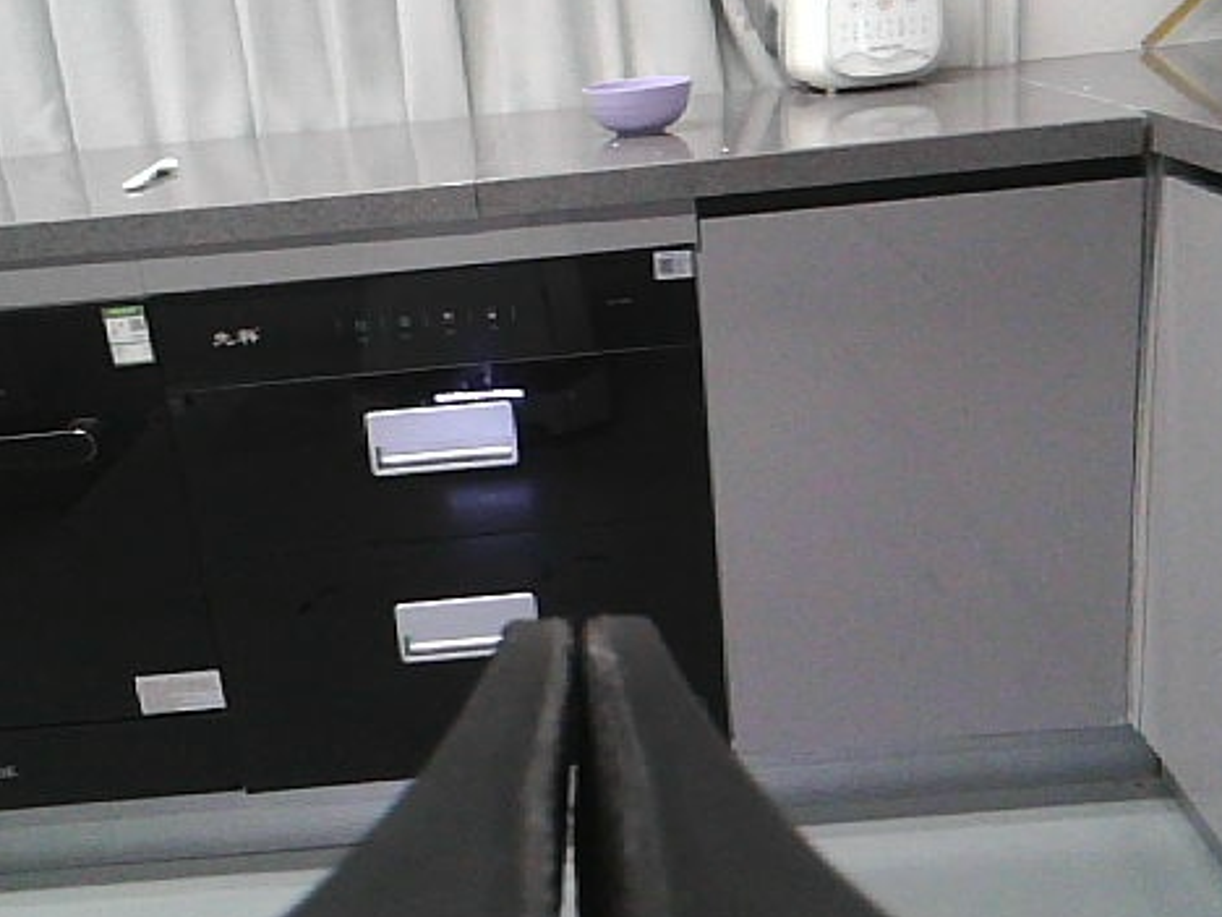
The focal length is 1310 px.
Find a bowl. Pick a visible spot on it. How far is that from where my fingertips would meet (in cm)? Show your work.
Where the fingertips would meet: at (585, 715), depth ~ 12.0 cm
Bowl: at (630, 105), depth ~ 154.0 cm
Forward = object depth - fingertip depth = 154.0 - 12.0 = 142.0 cm
Right of the fingertips ~ 5.4 cm
Down from the fingertips ~ -36.4 cm
Total distance = sqrt(forward**2 + right**2 + down**2) = sqrt(142.0**2 + 5.4**2 + (-36.4)**2) = 146.7 cm
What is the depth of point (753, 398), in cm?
144.6
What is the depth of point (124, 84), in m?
1.98
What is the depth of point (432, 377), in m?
1.44
